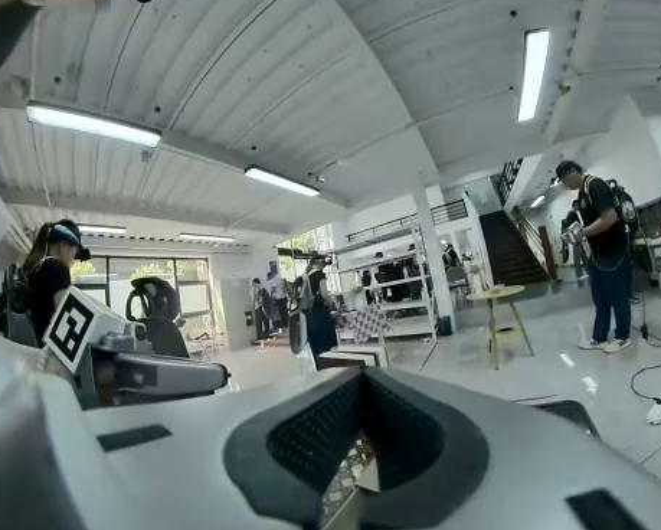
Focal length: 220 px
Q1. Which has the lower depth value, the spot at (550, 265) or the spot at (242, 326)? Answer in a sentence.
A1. Measured from the camera, the closer of the spot at (550, 265) and the spot at (242, 326) is the spot at (550, 265).

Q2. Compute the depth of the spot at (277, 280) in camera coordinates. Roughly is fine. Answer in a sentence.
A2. Looking through the camera, the spot at (277, 280) is about 5.4 m away.

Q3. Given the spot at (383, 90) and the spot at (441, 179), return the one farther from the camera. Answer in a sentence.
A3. For the spot at (383, 90) versus the spot at (441, 179), the deeper object is the spot at (441, 179).

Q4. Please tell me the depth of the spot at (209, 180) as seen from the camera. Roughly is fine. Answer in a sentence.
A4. The range from the camera to the spot at (209, 180) is 2.9 m.

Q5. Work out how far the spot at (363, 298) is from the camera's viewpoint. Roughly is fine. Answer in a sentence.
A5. The spot at (363, 298) is at a depth of 2.6 m.

